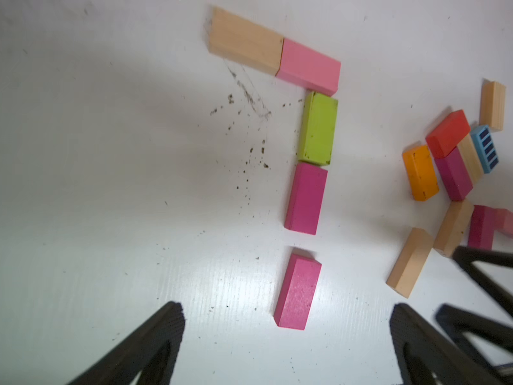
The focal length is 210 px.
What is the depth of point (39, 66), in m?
0.145
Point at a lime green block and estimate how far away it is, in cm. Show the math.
Pixel: (317, 128)
Edge pixels: (312, 164), (322, 94)
Size in pixels = √((322 − 312)² + (164 − 94)²) = 71 px
True size ≈ 6.3 cm
Distance = focal length × true size ÷ size in pixels = 210 × 6.3 ÷ 71 = 18.6 cm
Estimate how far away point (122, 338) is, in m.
0.163
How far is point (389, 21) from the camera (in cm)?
24.6
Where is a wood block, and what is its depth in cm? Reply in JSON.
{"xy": [244, 42], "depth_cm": 17.8}
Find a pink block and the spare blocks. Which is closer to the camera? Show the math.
Pink block: pixel (309, 66), depth ≈ 19.7 cm
Spare blocks: pixel (448, 133), depth ≈ 26.3 cm
Depths: 19.7 < 26.3
Closer: pink block
